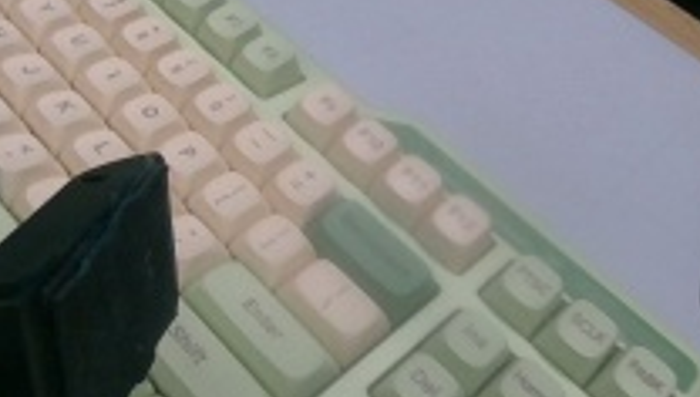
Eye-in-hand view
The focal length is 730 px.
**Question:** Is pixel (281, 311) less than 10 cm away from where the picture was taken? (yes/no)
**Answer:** no

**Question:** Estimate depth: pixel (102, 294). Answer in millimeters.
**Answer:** 77 mm

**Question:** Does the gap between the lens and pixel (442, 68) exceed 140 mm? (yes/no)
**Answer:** yes

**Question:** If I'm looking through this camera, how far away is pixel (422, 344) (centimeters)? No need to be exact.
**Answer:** 19 cm

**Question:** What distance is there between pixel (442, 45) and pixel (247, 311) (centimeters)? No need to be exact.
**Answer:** 20 cm

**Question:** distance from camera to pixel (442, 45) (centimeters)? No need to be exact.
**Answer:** 34 cm

